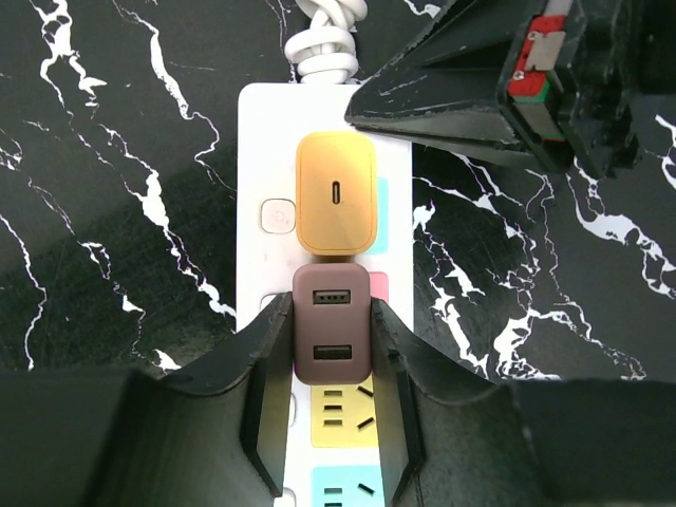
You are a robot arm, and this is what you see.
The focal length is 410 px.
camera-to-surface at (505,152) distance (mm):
144
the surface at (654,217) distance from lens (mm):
220
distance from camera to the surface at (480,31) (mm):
135
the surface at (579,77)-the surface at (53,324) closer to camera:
surface at (579,77)
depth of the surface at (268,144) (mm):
181
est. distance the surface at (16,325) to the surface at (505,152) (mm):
237
